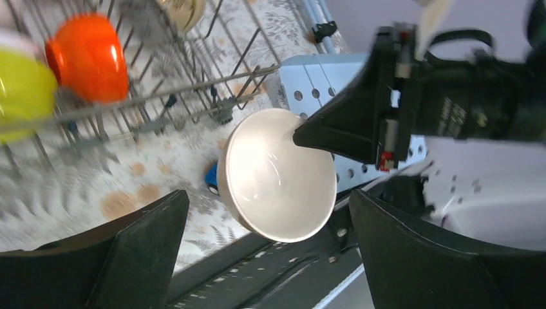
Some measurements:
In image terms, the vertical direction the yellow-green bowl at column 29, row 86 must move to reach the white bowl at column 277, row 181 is down.
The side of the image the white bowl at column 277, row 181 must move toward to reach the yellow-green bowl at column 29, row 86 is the left.
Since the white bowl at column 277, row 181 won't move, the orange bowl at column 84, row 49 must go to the right in the image to meet it.
